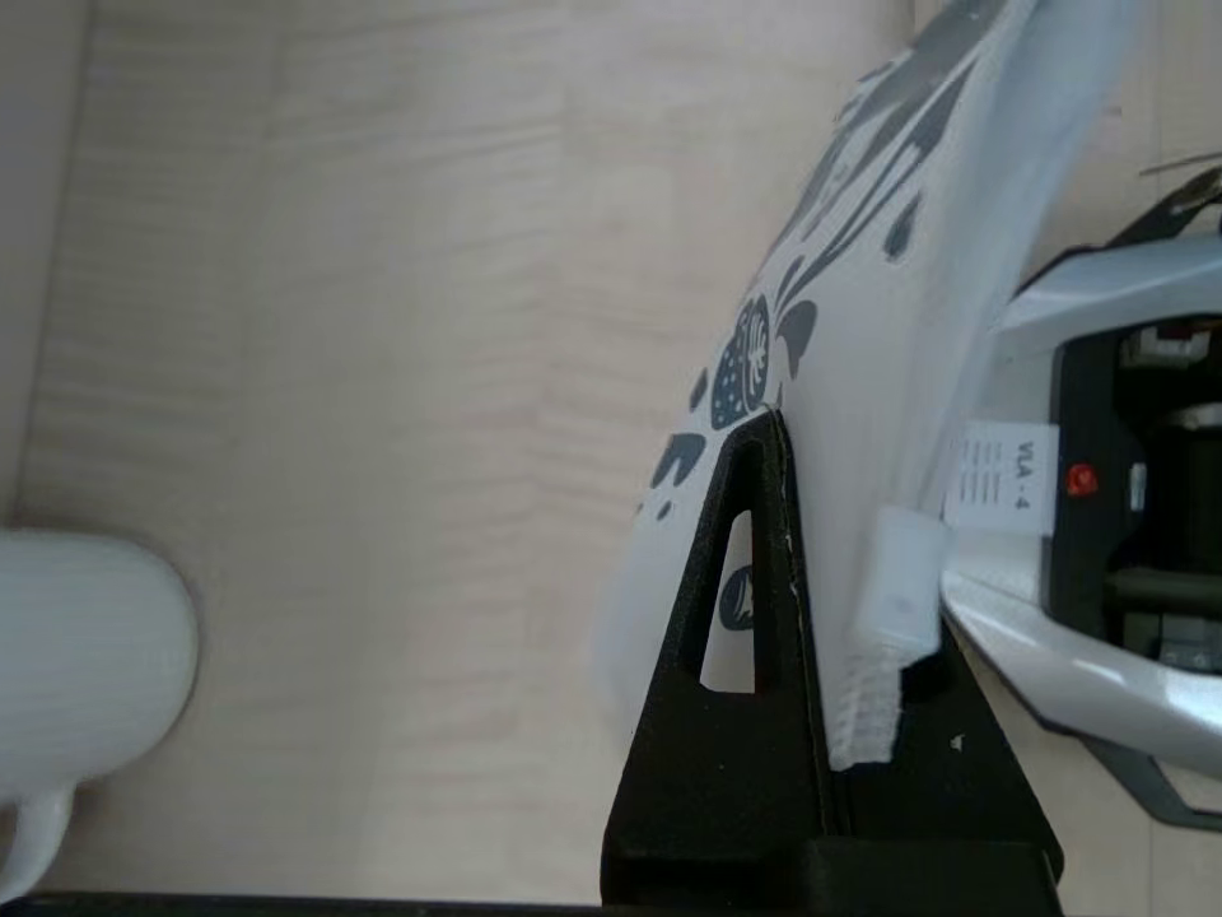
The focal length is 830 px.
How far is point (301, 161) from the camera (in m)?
0.337
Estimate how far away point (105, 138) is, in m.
0.356
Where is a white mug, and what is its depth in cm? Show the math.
Location: (49, 647)
Edge pixels: (48, 533), (48, 866)
Size in pixels = 866 − 533 = 333 px
Real size ≈ 11.6 cm
Distance from the camera = focal length × real size / size in pixels = 830 × 11.6 / 333 = 28.9 cm
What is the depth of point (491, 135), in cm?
32.3
